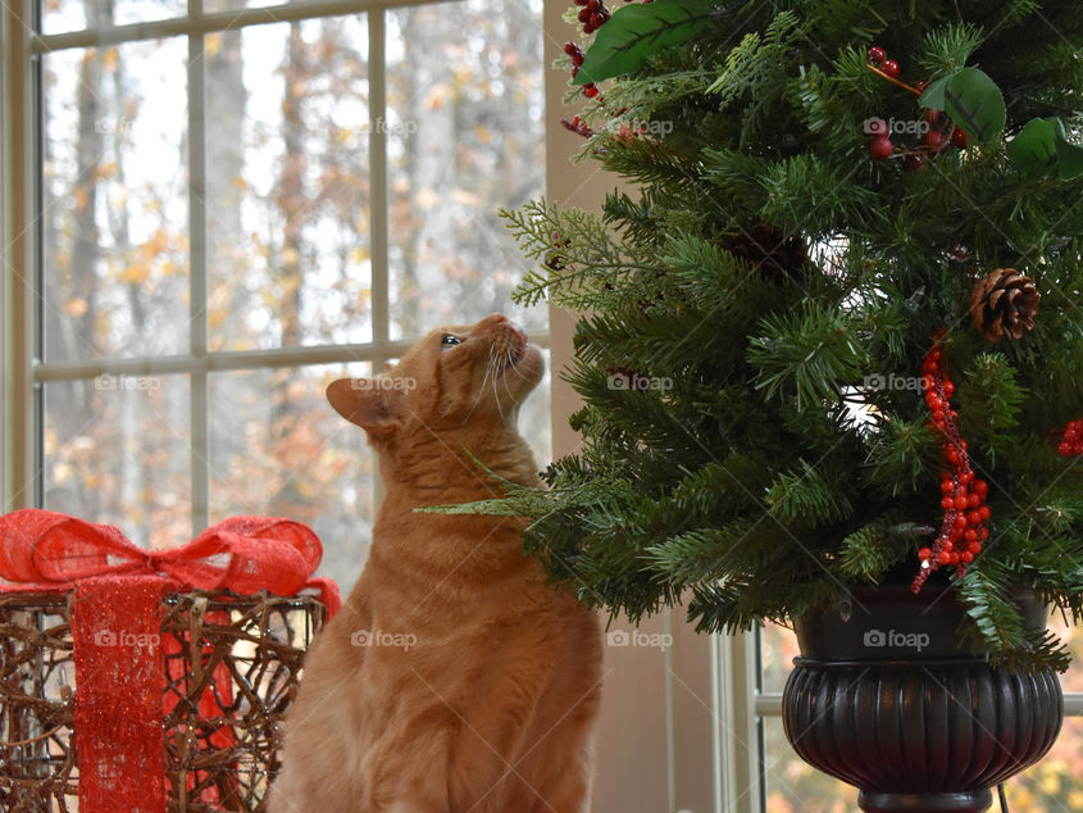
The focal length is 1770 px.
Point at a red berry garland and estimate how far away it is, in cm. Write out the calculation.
Location: (952, 482)
Edges: (940, 331), (960, 577)
Apparent span = √((960 − 940)² + (577 − 331)²) = 247 px
Real span ≈ 13.6 cm
Depth = focal length × real span / apparent span = 1770 × 13.6 / 247 = 97.5 cm
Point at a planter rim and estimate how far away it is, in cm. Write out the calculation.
Location: (900, 626)
Edges: (797, 634), (1046, 616)
Apparent span = √((1046 − 797)² + (634 − 616)²) = 250 px
Real span ≈ 14.4 cm
Depth = focal length × real span / apparent span = 1770 × 14.4 / 250 = 102.0 cm
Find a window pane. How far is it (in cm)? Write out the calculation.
Location: (287, 185)
Edges: (287, 344), (290, 23)
Apparent span = √((290 − 287)² + (344 − 23)²) = 321 px
Real span ≈ 28.4 cm
Depth = focal length × real span / apparent span = 1770 × 28.4 / 321 = 156.6 cm
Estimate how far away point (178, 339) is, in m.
1.582
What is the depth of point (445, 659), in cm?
118.6
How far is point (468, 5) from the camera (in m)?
1.541
